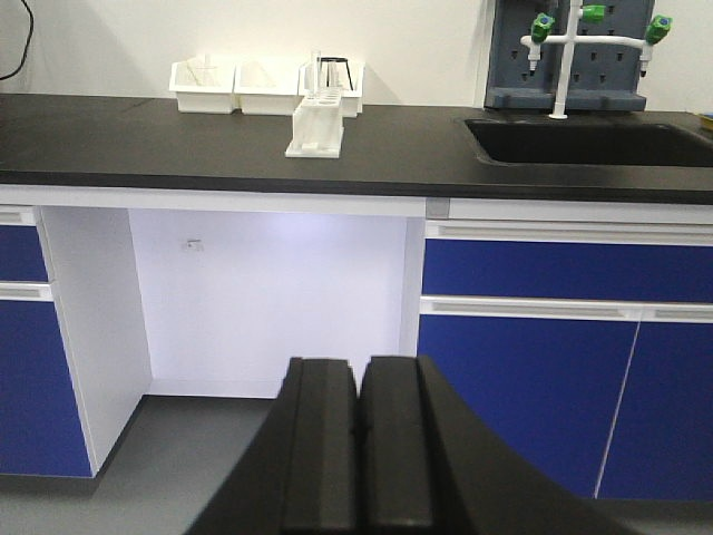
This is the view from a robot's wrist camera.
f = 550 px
Tell me if the surface at 393,86 is farther away than the surface at 279,454. yes
Tell me if the surface at 662,101 is farther away than the surface at 101,274. yes
So how far away from us is the surface at 372,40 in this picture? Measure in meters. A rough figure will do. Reply in plain English. About 1.5m.
